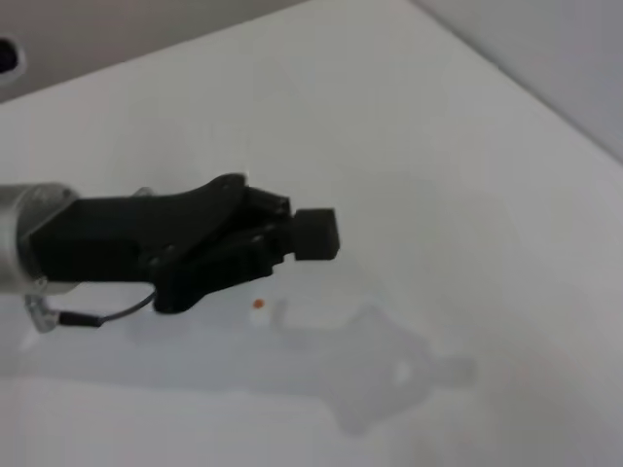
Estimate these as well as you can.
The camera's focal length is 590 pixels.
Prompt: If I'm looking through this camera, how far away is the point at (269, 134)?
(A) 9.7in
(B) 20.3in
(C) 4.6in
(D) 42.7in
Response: (B)

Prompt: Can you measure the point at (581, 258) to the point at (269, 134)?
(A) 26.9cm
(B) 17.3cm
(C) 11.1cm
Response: (A)

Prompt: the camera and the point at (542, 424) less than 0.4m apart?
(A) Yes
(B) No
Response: (A)

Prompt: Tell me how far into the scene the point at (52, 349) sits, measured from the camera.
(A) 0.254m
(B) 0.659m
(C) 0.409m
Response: (C)

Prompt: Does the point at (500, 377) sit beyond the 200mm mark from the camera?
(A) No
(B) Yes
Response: (B)

